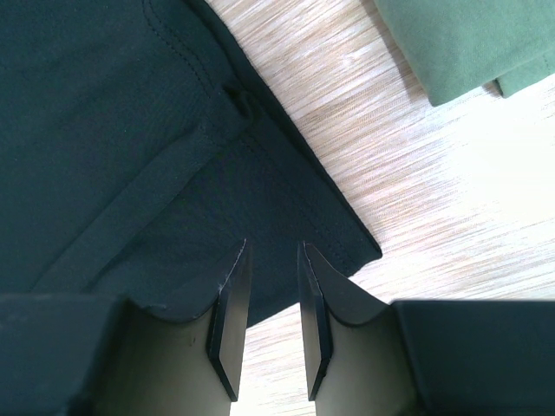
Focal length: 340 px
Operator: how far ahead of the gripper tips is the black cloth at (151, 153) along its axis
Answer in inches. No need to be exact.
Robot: about 3 in
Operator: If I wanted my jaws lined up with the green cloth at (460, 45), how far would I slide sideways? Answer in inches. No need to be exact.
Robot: right by 3 in
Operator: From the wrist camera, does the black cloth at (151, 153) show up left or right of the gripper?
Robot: left
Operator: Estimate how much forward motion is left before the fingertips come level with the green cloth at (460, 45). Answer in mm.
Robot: about 40 mm
